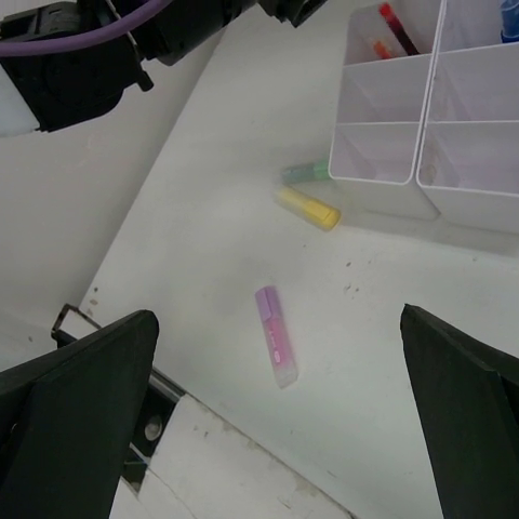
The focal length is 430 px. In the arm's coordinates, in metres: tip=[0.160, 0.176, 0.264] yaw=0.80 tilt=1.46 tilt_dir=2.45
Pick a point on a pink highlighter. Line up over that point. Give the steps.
Pink highlighter: pixel (267, 300)
Going straight down, the gripper lands at: (481, 428)
Gap right in the picture ≈ -0.193 m
Gap up in the picture ≈ 0.160 m
Picture right, in the arm's axes = (cos(yaw), sin(yaw)) = (cos(0.80), sin(0.80)) = (0.697, 0.717)
Picture up, in the arm's axes = (-sin(yaw), cos(yaw)) = (-0.717, 0.697)
Move = gap right × picture right + gap up × picture up = -0.193 × (0.697, 0.717) + 0.160 × (-0.717, 0.697) = (-0.249, -0.027) m
New position = tip + move = (0.160, 0.176) + (-0.249, -0.027) = (-0.089, 0.149) m
Distance to move = √((-0.249)² + (-0.027)²) = 0.250 m
Lined up already (within 0.02 m)? 0.250 ≥ 0.02, so no
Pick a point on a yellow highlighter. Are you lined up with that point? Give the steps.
Yellow highlighter: pixel (308, 208)
Going straight down, the gripper lands at: (481, 428)
Gap right in the picture ≈ -0.129 m
Gap up in the picture ≈ 0.258 m
Picture right, in the arm's axes = (cos(yaw), sin(yaw)) = (cos(0.80), sin(0.80)) = (0.697, 0.717)
Picture up, in the arm's axes = (-sin(yaw), cos(yaw)) = (-0.717, 0.697)
Move = gap right × picture right + gap up × picture up = -0.129 × (0.697, 0.717) + 0.258 × (-0.717, 0.697) = (-0.275, 0.087) m
New position = tip + move = (0.160, 0.176) + (-0.275, 0.087) = (-0.115, 0.263) m
Distance to move = √((-0.275)² + 0.087²) = 0.288 m
Lined up (within 0.02 m)? 0.288 ≥ 0.02, so no
